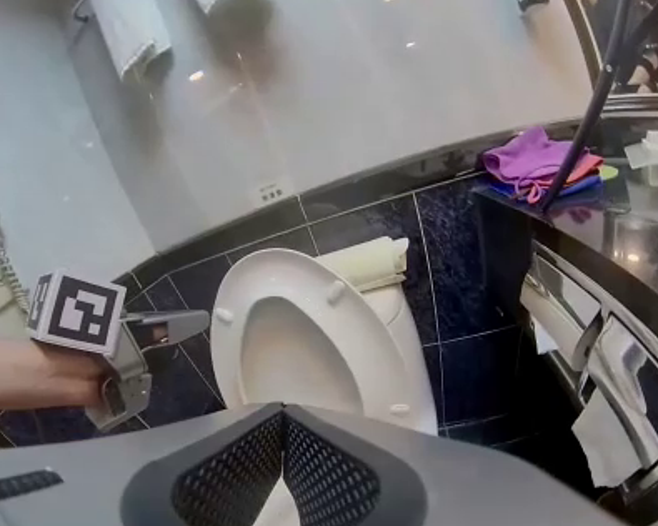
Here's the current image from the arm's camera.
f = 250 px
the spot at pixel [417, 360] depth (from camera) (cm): 49.1
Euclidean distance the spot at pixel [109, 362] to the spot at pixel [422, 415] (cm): 57.0
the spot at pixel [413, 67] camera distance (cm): 40.5
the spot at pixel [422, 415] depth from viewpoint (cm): 48.9
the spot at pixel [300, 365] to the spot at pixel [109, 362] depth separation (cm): 27.1
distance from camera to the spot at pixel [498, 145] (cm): 43.9
